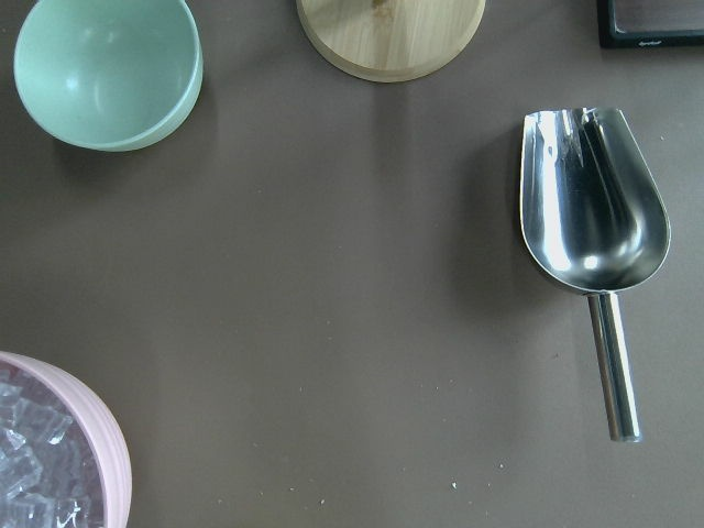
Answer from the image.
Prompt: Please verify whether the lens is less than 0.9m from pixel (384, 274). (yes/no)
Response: yes

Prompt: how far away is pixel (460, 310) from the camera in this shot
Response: 0.383m

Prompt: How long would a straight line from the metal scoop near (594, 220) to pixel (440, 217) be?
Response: 0.108m

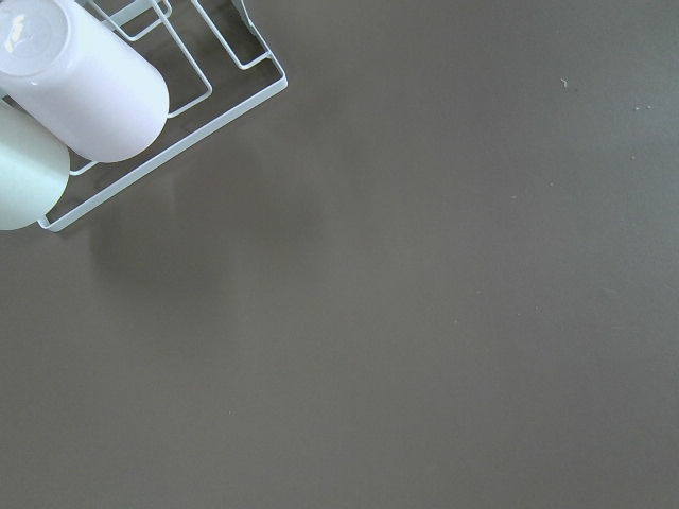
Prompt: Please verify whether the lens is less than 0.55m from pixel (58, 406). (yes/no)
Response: yes

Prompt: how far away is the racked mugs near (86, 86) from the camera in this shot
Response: 0.265m

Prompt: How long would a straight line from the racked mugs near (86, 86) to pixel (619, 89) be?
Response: 0.389m

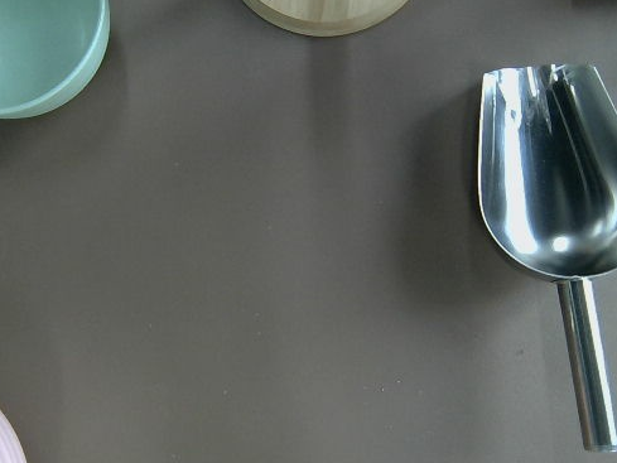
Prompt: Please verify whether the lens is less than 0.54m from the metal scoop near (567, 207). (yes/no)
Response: yes

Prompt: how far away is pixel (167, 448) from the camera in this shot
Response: 0.374m

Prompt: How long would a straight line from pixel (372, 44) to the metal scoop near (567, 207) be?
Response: 0.164m

